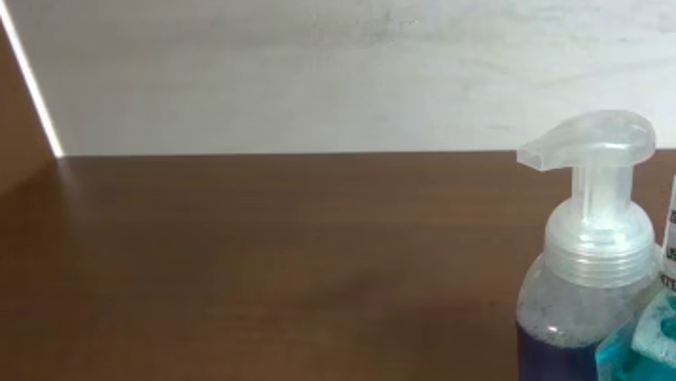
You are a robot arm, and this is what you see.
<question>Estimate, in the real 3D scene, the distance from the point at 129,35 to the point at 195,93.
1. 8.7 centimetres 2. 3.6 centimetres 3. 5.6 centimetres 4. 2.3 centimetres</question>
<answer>1.</answer>
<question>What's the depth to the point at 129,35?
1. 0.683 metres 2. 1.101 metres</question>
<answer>1.</answer>
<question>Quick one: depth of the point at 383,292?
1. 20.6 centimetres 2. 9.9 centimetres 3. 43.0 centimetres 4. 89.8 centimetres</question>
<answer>3.</answer>
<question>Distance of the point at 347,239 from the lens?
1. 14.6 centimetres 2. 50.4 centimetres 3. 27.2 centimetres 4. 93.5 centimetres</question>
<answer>2.</answer>
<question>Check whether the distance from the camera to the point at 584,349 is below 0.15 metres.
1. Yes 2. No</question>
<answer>2.</answer>
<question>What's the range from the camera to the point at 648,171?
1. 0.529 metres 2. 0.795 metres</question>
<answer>1.</answer>
